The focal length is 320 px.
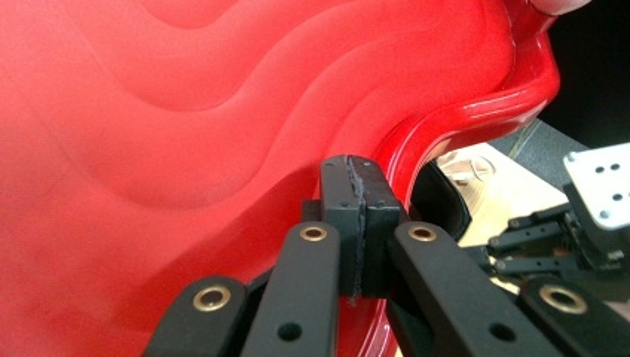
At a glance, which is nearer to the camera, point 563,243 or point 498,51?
point 498,51

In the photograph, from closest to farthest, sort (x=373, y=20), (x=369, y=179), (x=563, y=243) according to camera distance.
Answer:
1. (x=369, y=179)
2. (x=373, y=20)
3. (x=563, y=243)

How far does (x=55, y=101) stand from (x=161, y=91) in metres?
0.027

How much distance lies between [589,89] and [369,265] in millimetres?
1383

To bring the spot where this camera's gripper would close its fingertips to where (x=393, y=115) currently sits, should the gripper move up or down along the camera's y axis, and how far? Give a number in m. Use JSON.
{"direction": "up", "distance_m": 0.030}

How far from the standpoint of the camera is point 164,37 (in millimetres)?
102

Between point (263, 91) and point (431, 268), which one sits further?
point (263, 91)

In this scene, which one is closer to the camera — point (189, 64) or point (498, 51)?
point (189, 64)

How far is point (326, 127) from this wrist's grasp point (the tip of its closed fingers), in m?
0.029

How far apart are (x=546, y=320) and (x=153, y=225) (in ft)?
0.333

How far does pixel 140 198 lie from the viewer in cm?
10.0

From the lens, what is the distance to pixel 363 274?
0.281 feet

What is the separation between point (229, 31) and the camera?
11.1 cm

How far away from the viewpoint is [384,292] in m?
0.086

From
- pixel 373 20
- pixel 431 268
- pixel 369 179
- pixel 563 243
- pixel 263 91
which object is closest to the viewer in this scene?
pixel 431 268

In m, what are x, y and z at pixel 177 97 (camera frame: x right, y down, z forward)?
(-0.045, -0.026, 0.104)

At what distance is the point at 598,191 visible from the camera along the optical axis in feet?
0.616

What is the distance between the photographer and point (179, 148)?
104 millimetres

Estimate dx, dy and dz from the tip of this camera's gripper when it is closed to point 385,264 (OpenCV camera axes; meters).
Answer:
(0.008, 0.020, -0.028)

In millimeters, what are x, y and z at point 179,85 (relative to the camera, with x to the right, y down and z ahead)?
(-44, -30, 104)

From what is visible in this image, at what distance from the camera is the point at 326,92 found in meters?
0.130

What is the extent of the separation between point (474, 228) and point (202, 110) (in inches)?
18.13

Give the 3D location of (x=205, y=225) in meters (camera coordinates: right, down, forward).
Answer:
(-0.037, 0.016, 0.108)

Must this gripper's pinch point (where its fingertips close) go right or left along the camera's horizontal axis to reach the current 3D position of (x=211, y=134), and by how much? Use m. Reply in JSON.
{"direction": "left", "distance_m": 0.045}

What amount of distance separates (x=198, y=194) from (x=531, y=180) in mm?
576

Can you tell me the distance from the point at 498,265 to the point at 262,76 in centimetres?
24.4

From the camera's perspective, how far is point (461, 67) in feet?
0.528
